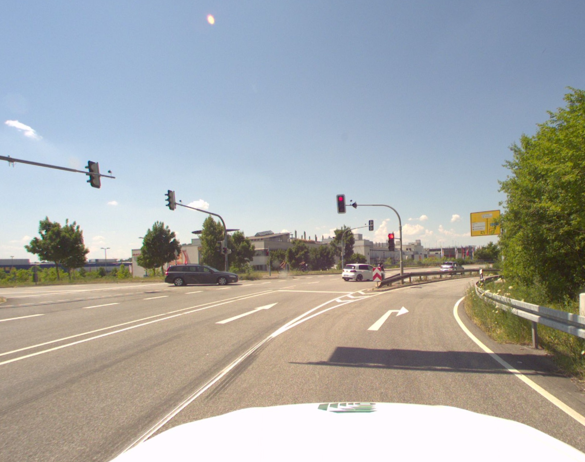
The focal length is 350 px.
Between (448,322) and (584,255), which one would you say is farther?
(584,255)

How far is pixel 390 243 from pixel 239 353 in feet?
59.5

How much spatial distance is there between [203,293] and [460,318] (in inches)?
494

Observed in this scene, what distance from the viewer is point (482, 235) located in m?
48.6

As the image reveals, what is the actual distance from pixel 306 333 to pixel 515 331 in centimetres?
436

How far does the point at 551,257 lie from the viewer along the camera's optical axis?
1067cm

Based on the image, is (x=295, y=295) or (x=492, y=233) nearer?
(x=295, y=295)

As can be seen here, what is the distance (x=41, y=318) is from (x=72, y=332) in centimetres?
295

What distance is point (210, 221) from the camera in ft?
169

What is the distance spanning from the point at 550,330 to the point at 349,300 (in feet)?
29.3

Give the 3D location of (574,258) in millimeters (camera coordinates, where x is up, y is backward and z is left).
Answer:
(-819, -10290, -9129)

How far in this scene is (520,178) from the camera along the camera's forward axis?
12147 mm

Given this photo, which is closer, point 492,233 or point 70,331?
point 70,331

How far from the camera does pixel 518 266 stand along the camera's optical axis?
435 inches

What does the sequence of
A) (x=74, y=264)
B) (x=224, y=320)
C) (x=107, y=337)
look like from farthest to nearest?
(x=74, y=264) → (x=224, y=320) → (x=107, y=337)

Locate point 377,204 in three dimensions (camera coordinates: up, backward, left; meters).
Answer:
(1.85, -25.16, -6.22)

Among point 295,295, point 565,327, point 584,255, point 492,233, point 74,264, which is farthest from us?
point 74,264

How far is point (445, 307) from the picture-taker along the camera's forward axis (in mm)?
12045

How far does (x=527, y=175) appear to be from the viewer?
11.6 m

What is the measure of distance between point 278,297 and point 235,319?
5840 mm

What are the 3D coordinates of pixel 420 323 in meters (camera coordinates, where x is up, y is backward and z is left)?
(-2.39, -8.78, -3.38)

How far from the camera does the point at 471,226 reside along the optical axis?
4945cm

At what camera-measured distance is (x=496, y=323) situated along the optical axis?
7.36 meters
